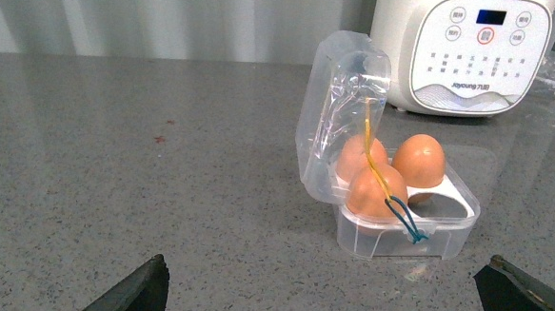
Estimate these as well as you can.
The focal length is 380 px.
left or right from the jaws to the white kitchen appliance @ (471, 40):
Right.
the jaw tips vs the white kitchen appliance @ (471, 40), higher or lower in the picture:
Lower.
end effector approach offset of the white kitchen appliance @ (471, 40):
37.6 cm.
